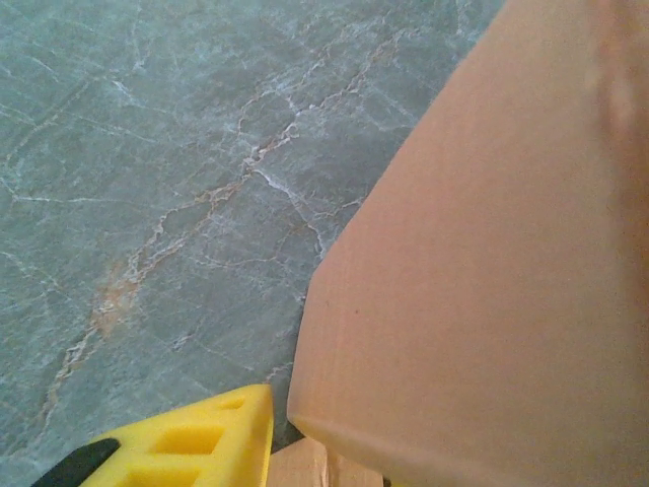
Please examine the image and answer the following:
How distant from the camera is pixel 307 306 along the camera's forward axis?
0.371ft

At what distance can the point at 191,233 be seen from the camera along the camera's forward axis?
122 mm

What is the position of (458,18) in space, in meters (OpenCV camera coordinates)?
(0.076, -0.123, 0.215)

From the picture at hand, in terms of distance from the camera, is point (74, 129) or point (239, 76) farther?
point (239, 76)

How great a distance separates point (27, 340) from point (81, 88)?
0.09 m

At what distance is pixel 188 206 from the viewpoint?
127 mm

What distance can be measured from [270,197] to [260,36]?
3.34 inches

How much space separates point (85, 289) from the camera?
0.354ft

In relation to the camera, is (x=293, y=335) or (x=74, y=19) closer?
(x=293, y=335)

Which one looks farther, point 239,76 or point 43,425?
point 239,76

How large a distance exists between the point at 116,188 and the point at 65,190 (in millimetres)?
14

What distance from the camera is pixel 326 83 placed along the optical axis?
16.7cm

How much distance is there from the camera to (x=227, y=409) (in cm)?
7.6

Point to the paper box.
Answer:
[487,283]

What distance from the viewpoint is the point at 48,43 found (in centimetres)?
14.6

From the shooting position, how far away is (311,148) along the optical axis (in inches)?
5.86

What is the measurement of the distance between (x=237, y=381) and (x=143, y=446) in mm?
43

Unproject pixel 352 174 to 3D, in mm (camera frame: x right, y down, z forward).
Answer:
(12, -26, 147)
